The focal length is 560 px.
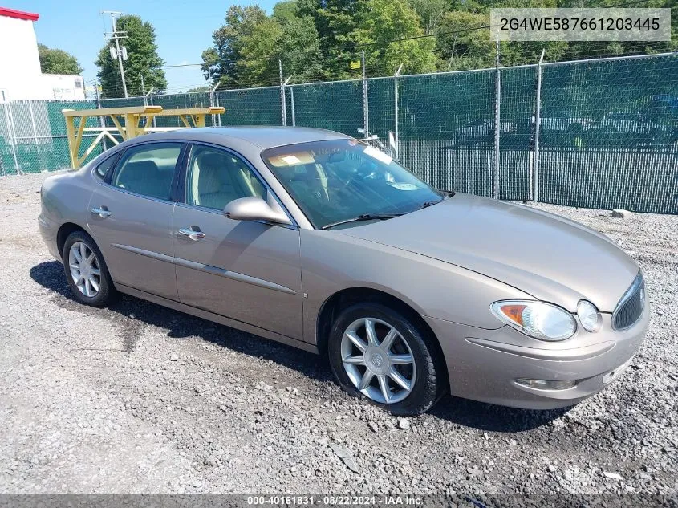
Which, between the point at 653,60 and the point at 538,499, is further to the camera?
the point at 653,60

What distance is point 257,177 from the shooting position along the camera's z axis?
3812 mm

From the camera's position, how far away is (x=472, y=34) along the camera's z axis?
56.1 meters

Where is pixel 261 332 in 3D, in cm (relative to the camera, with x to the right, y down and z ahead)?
(-53, 54, 384)

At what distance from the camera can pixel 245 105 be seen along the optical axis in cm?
1398

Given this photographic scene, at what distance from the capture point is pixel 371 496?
2627mm

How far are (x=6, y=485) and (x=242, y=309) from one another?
1655 mm

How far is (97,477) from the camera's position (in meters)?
2.79

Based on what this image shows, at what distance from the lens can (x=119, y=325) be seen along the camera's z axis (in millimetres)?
4762

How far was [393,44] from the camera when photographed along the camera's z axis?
4109cm

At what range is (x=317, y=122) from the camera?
1245 cm

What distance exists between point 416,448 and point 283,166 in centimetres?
204

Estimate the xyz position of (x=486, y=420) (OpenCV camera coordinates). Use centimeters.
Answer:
(85, 96, 322)

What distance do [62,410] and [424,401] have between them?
2190 mm

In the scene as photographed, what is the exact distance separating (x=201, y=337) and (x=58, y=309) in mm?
1673

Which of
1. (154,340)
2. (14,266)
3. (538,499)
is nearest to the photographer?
(538,499)

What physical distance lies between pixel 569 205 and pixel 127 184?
7.39 m

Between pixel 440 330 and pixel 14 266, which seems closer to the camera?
pixel 440 330

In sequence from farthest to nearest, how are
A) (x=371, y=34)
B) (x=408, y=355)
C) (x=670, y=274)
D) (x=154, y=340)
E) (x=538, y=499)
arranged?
(x=371, y=34) → (x=670, y=274) → (x=154, y=340) → (x=408, y=355) → (x=538, y=499)

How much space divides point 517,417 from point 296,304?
1475 mm

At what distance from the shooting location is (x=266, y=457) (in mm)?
2932

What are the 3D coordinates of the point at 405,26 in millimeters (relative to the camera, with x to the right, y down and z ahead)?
(4983, -16992, 41812)

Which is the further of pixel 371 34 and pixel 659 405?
pixel 371 34
